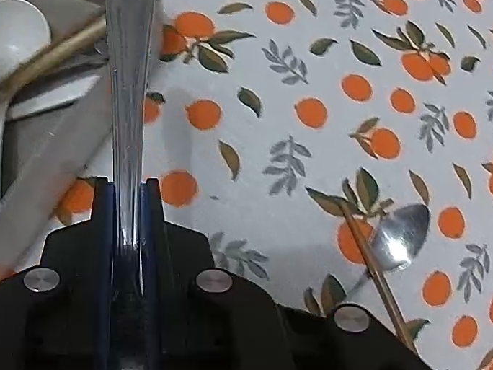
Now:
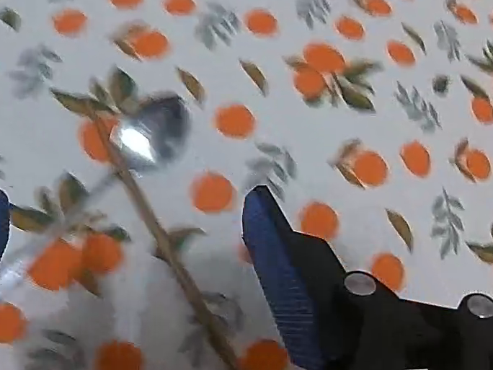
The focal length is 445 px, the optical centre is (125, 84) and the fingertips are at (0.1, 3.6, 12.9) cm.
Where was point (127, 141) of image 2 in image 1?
[378, 244]
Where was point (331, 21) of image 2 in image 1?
out of view
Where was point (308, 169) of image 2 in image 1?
out of view
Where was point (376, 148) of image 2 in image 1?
out of view
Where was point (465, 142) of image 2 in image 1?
out of view
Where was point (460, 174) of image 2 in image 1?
out of view
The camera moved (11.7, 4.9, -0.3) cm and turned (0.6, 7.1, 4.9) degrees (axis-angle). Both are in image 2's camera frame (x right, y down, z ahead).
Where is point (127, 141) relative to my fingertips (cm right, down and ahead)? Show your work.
In image 1: (378, 244)
Lens distortion: too large to triangulate
Depth by eye ≈ 20.4 cm
Right of the camera = (x - centre x) · depth / focal length = (127 - 125) · 20.4 / 445 = 0.1 cm
Down from the camera = (y - centre y) · depth / focal length = (141 - 84) · 20.4 / 445 = 2.6 cm
Offset = (right, down, depth) - fingertips = (0.1, 2.6, 20.4) - (0.1, 3.6, 12.9) = (0.0, -1.0, 7.5) cm
Would closing now pinch that exact spot? no
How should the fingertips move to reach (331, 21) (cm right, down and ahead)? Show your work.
In image 1: out of view, so can't triangulate
Depth by eye ≈ 26.6 cm
Right of the camera ≈ 13.4 cm
Down from the camera ≈ -4.1 cm
Offset = (right, down, depth) - fingertips = (13.4, -4.1, 26.6) - (0.1, 3.6, 12.9) = (13.3, -7.7, 13.7) cm
Would closing now pinch that exact spot? no
